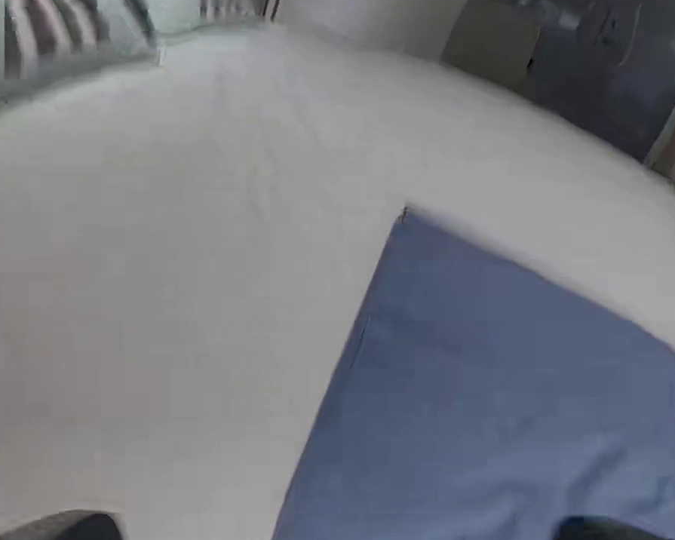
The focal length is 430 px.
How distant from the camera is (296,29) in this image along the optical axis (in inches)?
45.24

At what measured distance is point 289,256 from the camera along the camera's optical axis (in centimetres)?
31.2

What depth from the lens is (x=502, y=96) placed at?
3.850ft

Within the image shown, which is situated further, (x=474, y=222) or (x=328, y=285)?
(x=474, y=222)

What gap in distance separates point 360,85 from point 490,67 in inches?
51.25

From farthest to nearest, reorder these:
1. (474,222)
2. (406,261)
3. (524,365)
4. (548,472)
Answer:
1. (474,222)
2. (406,261)
3. (524,365)
4. (548,472)

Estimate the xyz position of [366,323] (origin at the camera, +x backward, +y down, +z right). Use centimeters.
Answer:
(-27.6, 3.5, 1.9)

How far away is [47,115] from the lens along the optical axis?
40.7 centimetres

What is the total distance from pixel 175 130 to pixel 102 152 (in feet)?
0.295

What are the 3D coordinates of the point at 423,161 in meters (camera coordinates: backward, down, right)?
(-0.531, -0.140, 0.108)

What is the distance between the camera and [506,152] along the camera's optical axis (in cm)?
68.7

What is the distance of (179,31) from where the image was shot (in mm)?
759

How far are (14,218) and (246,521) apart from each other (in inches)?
11.01

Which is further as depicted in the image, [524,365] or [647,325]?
[647,325]

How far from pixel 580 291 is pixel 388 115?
0.403 meters

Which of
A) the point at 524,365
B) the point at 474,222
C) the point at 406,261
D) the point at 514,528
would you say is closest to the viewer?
the point at 514,528

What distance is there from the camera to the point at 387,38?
98.48 inches

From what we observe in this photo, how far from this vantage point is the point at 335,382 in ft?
0.769

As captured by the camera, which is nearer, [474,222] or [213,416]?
[213,416]

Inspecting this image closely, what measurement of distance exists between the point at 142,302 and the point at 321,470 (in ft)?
0.478

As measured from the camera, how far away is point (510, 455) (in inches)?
8.70

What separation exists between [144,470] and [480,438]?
0.182 m

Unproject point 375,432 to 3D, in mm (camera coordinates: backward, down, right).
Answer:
(-214, 85, 20)
